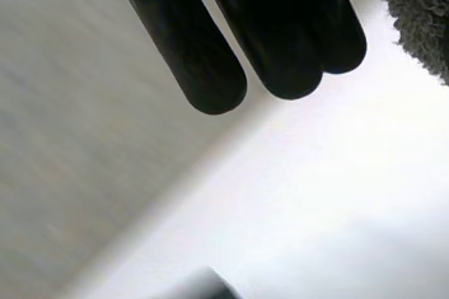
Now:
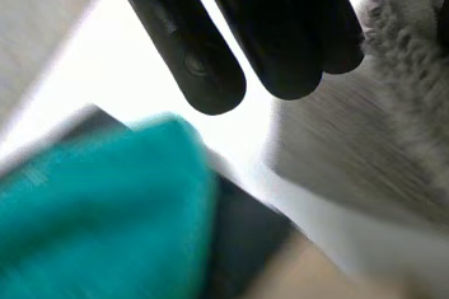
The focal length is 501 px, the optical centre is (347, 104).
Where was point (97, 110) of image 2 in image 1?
[220, 284]
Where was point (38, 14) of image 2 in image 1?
[174, 148]
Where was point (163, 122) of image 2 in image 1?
out of view
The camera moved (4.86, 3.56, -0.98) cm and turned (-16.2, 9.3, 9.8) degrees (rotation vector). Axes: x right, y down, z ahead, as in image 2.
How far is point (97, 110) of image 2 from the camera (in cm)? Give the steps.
Match in image 1: (220, 284)
Lens distortion: small
With the camera's turn undone = (220, 284) rotated by (16.2, -9.3, -9.8) degrees = (161, 166)
Parallax in x = 161 - 97 = 64 px
Pixels from centre = 161 - 347 = -186 px
Depth = (focal length * move right - pixels from centre * move ahead) / parallax = (501 * 4.86 - (-186) * (-0.98)) / 64 = (2434.86 - 182.28) / 64 = 2252.58 / 64 = 35.2 cm
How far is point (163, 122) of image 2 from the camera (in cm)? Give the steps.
Match in image 1: out of view, so can't triangulate
Depth by eye ≈ 25.9 cm
